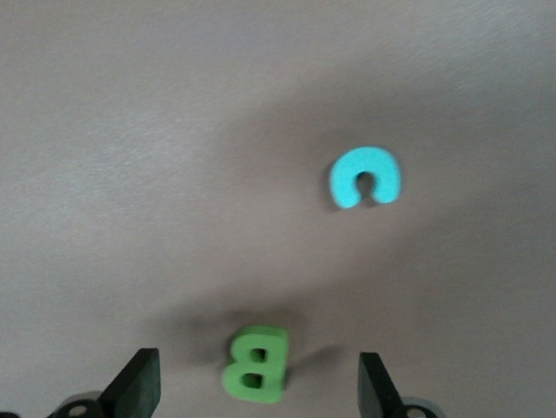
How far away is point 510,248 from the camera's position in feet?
0.526

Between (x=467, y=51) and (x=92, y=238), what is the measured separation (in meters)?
0.165

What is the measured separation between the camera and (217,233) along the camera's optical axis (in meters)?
0.162

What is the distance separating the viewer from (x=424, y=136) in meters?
0.154

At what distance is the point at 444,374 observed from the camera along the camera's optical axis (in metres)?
0.170

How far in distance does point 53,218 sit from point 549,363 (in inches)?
8.67

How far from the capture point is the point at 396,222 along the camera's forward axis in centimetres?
16.0

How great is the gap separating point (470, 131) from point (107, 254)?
0.154 m

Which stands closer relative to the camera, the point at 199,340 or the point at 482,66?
the point at 482,66

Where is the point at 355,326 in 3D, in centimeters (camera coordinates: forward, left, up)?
(16.7, -3.3, -5.0)

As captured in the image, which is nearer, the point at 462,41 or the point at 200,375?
the point at 462,41

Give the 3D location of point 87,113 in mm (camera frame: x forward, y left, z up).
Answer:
(156, 74, 37)

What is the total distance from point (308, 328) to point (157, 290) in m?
0.066

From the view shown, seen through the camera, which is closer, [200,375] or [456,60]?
[456,60]

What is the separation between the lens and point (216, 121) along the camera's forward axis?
156mm

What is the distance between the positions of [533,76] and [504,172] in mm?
37

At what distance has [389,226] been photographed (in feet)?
0.526

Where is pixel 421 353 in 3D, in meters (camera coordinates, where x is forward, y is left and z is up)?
(0.168, -0.062, -0.063)

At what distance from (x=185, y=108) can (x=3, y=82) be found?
71 millimetres

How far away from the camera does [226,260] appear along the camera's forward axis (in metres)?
0.164

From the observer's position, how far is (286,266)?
0.538 ft
